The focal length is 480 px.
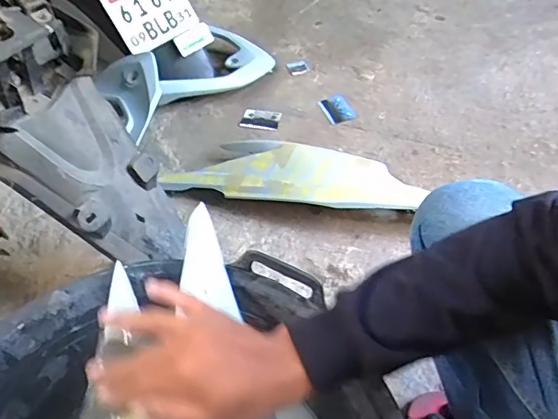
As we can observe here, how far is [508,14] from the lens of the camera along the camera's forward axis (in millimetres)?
1330

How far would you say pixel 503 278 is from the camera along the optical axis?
350 millimetres

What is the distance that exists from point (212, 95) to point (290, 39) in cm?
30.7

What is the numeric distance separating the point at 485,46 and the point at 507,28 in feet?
0.455

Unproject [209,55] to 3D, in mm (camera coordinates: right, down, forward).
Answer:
(-164, -366, 1138)

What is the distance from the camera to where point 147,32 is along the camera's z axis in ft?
3.463

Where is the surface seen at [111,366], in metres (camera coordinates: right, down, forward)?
(-0.129, 0.121, 0.368)

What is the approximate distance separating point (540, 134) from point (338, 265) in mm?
562

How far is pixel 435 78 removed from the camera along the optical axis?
114.9 cm

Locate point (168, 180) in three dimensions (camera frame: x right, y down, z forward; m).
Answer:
(-0.216, -0.057, 0.938)

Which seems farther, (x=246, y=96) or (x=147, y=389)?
(x=246, y=96)

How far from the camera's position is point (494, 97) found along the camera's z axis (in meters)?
1.107

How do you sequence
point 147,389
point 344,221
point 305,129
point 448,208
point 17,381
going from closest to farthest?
point 147,389 → point 448,208 → point 17,381 → point 344,221 → point 305,129

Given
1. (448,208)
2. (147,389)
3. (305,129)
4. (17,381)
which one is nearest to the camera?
(147,389)

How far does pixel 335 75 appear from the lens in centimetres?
117.5

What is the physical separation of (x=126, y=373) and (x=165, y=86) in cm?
82.9

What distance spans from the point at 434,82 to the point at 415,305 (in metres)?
0.913

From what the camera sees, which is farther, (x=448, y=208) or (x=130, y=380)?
(x=448, y=208)

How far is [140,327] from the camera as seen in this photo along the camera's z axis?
374 mm

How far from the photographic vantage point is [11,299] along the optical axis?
2.682ft

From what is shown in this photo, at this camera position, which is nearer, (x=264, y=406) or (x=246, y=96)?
(x=264, y=406)

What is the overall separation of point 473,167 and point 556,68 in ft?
1.371

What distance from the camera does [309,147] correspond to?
0.915 metres
